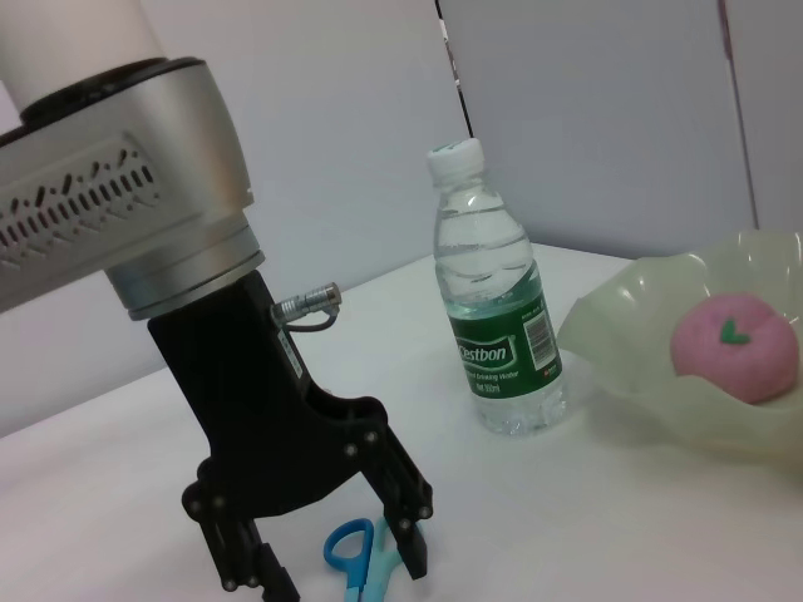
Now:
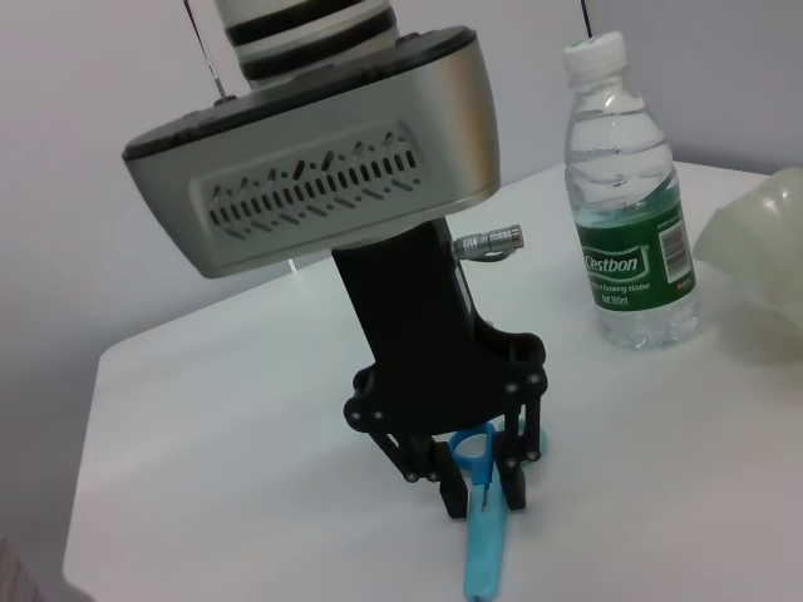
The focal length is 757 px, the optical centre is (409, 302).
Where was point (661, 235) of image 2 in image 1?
[526, 325]
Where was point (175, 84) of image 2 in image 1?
hidden
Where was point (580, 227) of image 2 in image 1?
[452, 319]
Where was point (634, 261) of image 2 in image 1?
[502, 350]
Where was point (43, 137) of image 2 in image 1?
out of view
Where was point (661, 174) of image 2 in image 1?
[524, 267]
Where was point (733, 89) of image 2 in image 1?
[594, 183]
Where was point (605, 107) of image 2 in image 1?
[467, 206]
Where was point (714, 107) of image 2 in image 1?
[579, 199]
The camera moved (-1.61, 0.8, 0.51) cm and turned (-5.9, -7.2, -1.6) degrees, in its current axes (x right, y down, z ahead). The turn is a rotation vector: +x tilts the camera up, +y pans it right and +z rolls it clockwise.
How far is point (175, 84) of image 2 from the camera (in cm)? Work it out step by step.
In image 1: hidden, so can't triangulate
Depth ≈ 74.4 cm
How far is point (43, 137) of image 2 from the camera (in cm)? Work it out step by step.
In image 1: out of view, so can't triangulate
Depth ≈ 72.3 cm
